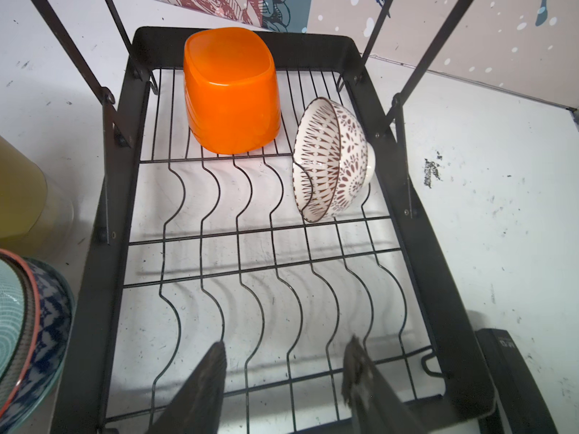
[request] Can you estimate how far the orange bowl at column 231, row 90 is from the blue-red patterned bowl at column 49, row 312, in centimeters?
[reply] Looks like 21.4 cm.
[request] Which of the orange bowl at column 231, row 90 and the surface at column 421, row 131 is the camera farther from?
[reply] That's the surface at column 421, row 131.
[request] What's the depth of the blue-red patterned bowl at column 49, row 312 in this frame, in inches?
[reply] The blue-red patterned bowl at column 49, row 312 sits about 6.1 in away.
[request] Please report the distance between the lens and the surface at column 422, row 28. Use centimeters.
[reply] About 43.3 cm.
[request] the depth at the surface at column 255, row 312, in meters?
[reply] Somewhere near 0.233 m.
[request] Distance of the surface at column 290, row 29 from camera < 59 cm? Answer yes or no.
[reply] Yes.
